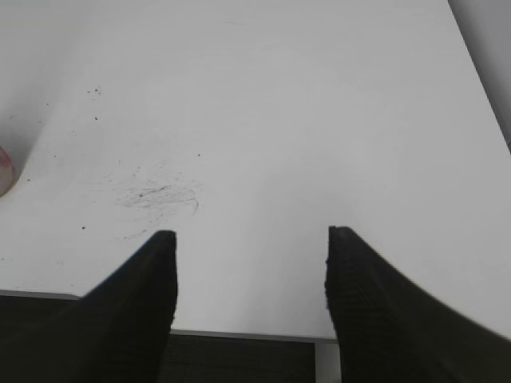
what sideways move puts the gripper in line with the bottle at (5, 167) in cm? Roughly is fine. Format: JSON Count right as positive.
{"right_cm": -24}
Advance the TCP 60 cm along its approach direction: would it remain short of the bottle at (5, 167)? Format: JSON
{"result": false}
